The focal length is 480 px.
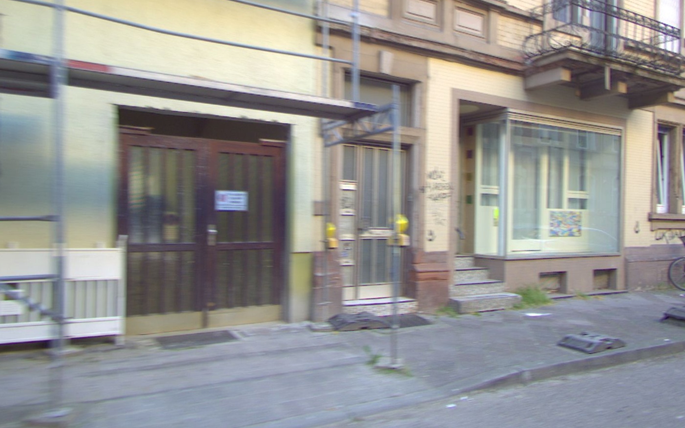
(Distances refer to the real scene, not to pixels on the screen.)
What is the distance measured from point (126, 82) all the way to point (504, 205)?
728cm

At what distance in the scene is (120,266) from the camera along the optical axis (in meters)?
5.39

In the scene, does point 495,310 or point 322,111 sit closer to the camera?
point 322,111

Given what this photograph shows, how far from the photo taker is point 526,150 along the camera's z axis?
9996 millimetres

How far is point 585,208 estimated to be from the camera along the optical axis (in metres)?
10.8

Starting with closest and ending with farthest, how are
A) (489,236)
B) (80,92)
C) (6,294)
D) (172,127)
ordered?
1. (6,294)
2. (80,92)
3. (489,236)
4. (172,127)

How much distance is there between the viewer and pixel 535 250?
974cm

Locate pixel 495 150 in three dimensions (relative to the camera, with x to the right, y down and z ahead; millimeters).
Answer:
(2728, -1101, 8826)

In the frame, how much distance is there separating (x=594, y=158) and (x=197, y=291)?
877cm

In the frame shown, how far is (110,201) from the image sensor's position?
17.3 ft

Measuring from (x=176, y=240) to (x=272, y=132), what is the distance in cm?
205

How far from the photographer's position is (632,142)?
10485 millimetres

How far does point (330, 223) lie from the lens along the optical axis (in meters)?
6.66

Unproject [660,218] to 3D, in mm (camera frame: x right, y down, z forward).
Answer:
(6934, 95, 11037)

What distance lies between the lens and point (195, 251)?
5862 millimetres

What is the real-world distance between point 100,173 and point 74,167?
0.87 feet

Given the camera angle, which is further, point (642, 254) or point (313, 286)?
point (642, 254)

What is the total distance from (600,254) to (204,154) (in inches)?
316

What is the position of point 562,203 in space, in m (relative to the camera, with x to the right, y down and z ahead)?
(4.56, -0.21, 10.37)

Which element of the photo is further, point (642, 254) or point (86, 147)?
point (642, 254)

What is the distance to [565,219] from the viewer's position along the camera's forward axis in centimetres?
1037

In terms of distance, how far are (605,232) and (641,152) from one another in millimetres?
1853

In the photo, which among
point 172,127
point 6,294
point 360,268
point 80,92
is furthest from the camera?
point 172,127
